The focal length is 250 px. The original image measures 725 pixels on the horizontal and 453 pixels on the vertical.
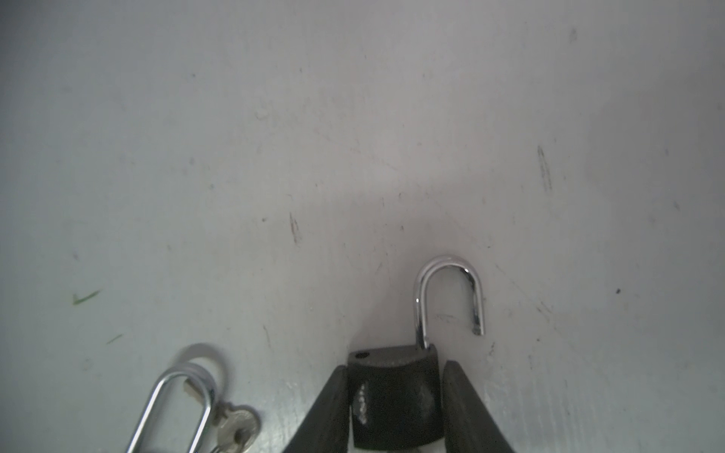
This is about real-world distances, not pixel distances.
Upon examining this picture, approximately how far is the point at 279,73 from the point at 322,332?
0.096 metres

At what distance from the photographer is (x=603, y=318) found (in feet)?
0.308

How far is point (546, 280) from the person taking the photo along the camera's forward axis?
0.094m

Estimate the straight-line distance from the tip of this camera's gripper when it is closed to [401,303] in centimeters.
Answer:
2.9

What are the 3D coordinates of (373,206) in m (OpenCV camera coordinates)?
(-0.006, -0.012, 0.096)

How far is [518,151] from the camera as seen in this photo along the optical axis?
9.5 centimetres

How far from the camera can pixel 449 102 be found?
3.78 inches

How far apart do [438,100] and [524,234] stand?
57mm

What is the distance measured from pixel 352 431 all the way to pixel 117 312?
0.329ft

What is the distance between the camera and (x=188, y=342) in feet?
0.318

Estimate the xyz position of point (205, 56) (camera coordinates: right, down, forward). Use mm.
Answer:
(-73, -68, 98)

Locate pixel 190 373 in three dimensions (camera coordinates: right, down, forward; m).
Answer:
(-0.076, 0.047, 0.094)

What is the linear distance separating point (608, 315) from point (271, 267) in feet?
0.418

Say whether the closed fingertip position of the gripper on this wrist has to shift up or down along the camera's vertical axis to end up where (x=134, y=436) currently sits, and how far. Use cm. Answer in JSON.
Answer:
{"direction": "down", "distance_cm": 2.0}

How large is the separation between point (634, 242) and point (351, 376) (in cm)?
11.3

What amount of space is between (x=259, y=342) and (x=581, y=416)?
124 millimetres

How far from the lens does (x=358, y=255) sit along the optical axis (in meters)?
0.096

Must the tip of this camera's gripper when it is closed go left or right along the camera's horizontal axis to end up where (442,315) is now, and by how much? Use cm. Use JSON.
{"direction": "right", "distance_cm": 2.0}

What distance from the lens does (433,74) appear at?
0.096m

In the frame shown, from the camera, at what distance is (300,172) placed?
0.318ft

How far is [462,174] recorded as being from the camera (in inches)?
3.76

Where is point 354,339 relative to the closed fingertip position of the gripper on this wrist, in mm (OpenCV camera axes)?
(-13, -15, 1)
